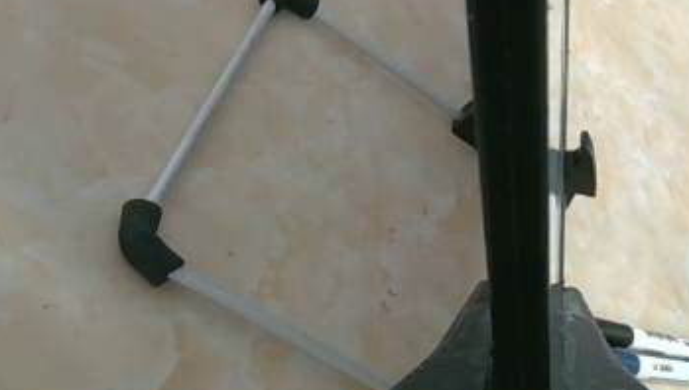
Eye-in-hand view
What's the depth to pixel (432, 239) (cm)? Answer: 33.6 cm
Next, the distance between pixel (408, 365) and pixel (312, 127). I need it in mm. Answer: 233 mm
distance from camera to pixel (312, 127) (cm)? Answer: 33.3 cm
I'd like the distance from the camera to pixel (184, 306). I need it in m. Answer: 0.260 m
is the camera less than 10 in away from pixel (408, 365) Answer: yes
